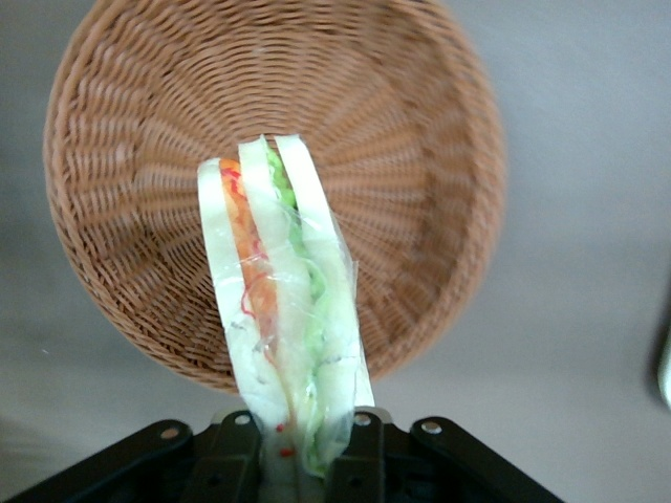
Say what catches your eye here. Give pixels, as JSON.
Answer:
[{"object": "clear wrap", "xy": [283, 324]}]

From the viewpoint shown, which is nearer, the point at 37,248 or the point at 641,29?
the point at 641,29

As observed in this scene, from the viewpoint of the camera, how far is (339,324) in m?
0.130

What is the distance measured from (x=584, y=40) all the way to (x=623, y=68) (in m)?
0.033

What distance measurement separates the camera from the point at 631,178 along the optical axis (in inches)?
11.31

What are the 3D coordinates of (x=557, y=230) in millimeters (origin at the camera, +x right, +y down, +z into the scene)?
(162, -20, 300)

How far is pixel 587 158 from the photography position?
0.287 metres

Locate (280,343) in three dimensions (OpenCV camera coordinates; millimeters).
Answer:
(-18, 26, 124)

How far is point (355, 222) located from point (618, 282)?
20.4 centimetres

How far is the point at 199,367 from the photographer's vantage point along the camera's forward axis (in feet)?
0.961

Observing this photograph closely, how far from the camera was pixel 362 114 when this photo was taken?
276 millimetres

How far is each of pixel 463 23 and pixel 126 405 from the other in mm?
414

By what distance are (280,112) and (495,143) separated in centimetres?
14.3

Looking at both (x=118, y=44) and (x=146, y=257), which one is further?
(x=146, y=257)

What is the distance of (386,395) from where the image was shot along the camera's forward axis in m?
0.345

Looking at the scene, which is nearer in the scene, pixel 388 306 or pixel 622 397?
pixel 388 306

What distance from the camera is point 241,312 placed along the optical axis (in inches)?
5.18

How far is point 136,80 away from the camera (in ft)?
0.902
